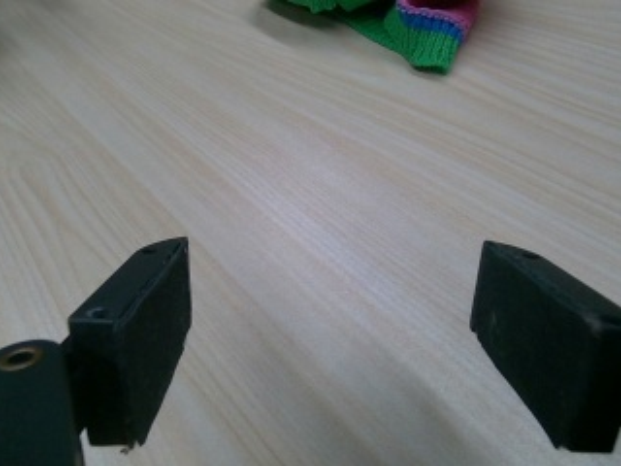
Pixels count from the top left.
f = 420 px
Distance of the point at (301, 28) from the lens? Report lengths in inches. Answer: approx. 10in
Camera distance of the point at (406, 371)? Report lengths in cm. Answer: approx. 13cm
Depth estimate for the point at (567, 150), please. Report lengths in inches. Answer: approx. 7in
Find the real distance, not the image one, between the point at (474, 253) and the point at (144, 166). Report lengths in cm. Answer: approx. 15cm
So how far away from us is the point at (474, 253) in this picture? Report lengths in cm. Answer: approx. 15cm
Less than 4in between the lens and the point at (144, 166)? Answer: no
